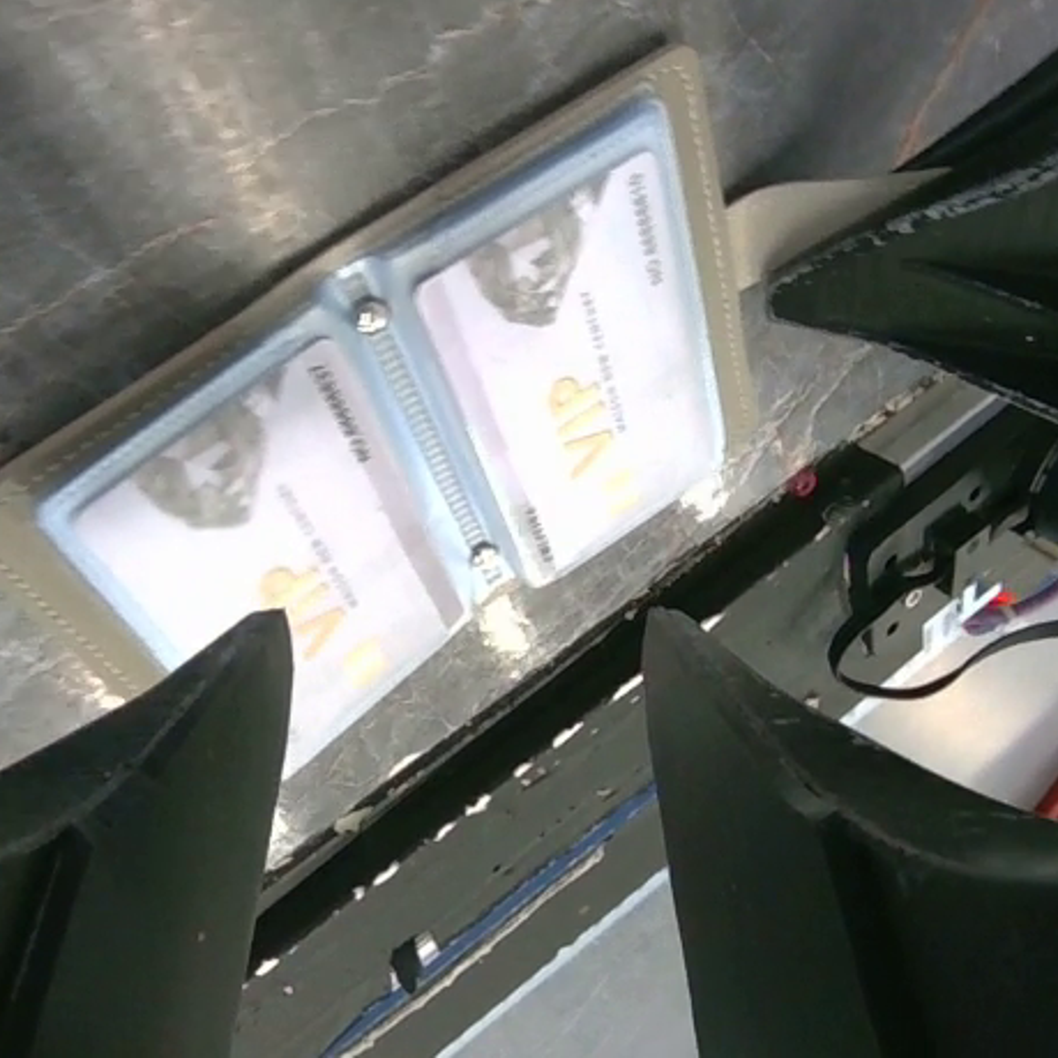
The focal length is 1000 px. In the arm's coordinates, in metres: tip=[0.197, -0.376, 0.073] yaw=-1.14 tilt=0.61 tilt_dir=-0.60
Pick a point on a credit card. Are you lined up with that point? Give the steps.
Credit card: pixel (263, 517)
Spot straight below the gripper: (323, 476)
Gap right in the picture: about -0.012 m
Gap up in the picture: about -0.005 m
Picture right, in the arm's axes = (cos(yaw), sin(yaw)) = (cos(-1.14), sin(-1.14)) = (0.418, -0.909)
Picture up, in the arm's axes = (-sin(yaw), cos(yaw)) = (0.909, 0.418)
Move = gap right * picture right + gap up * picture up = -0.012 * (0.418, -0.909) + (-0.005) * (0.909, 0.418) = (-0.010, 0.009) m
Goal = tip + move = (0.197, -0.376) + (-0.010, 0.009) = (0.187, -0.367) m
Distance to move = sqrt((-0.010)^2 + 0.009^2) = 0.013 m
Lined up (within 0.02 m)? 0.013 < 0.02, so yes
